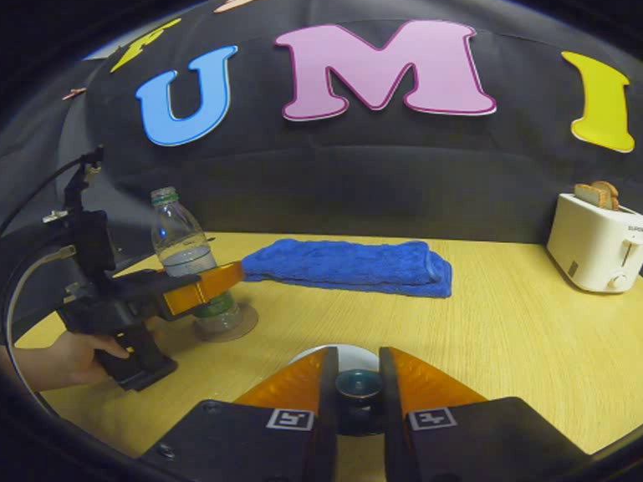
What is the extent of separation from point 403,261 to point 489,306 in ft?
0.530

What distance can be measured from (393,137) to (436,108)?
102mm

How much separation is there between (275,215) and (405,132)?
1.205 ft

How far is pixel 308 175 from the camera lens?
19.97 inches

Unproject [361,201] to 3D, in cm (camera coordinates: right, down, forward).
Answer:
(7.9, -9.1, 50.3)

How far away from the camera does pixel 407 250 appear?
0.429 metres

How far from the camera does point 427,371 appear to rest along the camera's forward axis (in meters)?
0.098

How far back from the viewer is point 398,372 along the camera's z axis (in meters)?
0.100

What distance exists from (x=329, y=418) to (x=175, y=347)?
0.996ft

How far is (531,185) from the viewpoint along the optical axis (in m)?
0.337

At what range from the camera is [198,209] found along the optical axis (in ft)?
2.296

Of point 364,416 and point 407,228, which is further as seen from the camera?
point 407,228

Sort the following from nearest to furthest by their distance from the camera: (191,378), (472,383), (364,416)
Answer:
(364,416), (472,383), (191,378)

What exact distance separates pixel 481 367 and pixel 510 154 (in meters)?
0.396

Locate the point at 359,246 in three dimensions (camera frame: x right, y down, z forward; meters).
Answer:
(0.070, 0.010, 0.471)

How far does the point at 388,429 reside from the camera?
2.23 inches

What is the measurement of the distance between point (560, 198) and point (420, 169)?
0.301 m

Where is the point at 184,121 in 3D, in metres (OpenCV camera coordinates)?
(-0.382, -0.375, 0.505)

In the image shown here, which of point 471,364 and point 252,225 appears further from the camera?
point 252,225

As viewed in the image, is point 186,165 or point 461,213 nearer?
point 461,213

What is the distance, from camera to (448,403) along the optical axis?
66mm

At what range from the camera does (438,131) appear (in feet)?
1.173

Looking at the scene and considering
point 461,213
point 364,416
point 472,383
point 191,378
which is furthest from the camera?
point 461,213
